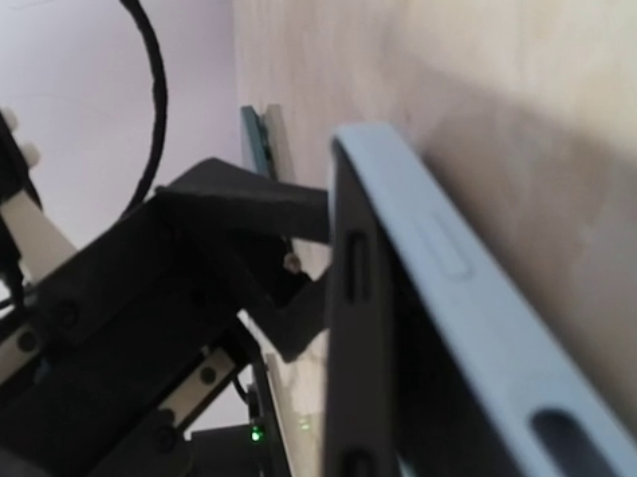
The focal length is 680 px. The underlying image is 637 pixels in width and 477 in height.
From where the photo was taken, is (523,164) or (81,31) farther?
(81,31)

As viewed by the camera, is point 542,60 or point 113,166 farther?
point 113,166

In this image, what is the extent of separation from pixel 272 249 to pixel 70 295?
2.44 inches

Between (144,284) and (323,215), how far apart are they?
2.75 inches

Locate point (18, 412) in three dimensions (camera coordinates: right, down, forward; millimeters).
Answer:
(-83, 48, 178)

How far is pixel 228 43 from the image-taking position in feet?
1.941

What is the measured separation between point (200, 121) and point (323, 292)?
446 millimetres

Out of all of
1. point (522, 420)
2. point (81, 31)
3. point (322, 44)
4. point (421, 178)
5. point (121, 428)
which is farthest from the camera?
point (81, 31)

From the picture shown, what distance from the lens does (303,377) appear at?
13.73 inches

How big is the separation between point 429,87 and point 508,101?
33mm

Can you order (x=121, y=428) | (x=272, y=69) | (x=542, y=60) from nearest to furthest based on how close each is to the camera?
(x=542, y=60), (x=121, y=428), (x=272, y=69)

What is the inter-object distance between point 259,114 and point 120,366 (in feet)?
0.830

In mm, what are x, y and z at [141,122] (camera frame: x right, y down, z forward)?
(-163, -107, 617)

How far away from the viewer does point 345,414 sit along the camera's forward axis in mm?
68

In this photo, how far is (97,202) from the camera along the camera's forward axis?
645 mm

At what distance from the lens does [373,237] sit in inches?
3.81

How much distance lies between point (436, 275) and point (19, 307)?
0.148m

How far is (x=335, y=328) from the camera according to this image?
0.264ft

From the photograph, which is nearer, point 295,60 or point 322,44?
point 322,44

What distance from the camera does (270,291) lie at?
20.7 cm

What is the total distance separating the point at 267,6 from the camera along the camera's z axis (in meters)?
0.333

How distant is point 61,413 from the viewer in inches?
7.25

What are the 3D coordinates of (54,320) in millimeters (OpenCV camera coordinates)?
(-73, 23, 182)
